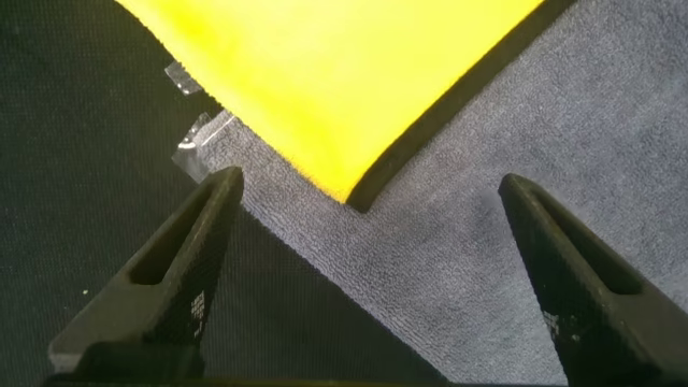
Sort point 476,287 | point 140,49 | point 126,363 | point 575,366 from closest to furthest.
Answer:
point 126,363
point 575,366
point 140,49
point 476,287

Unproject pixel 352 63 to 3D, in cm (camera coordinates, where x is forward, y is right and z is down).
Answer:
(13.9, 0.4, -5.3)

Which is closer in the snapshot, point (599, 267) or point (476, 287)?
point (599, 267)

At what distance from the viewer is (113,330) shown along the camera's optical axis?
66mm

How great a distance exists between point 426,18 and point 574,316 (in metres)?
0.114

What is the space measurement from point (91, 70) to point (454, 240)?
0.178 m

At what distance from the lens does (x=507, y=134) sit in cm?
15.3

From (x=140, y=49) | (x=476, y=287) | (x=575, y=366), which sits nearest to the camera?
(x=575, y=366)

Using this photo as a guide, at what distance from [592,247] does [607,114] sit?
95 millimetres

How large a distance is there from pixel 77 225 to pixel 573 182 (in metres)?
0.233

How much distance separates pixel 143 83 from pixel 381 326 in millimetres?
161

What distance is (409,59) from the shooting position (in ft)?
0.457

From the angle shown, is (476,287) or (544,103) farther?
(476,287)

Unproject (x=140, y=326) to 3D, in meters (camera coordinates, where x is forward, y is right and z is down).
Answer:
(0.067, -0.039, 0.025)

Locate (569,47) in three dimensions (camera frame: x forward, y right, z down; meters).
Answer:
(0.144, 0.095, -0.062)

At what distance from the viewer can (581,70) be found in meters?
0.147

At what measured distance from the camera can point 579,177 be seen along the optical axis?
0.160 metres

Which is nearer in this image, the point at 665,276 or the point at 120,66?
the point at 120,66

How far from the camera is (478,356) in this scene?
0.611 feet

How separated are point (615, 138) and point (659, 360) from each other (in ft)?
0.414

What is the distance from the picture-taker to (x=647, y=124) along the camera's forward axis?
15.3 cm

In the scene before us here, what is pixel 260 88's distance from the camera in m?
0.139

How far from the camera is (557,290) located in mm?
91
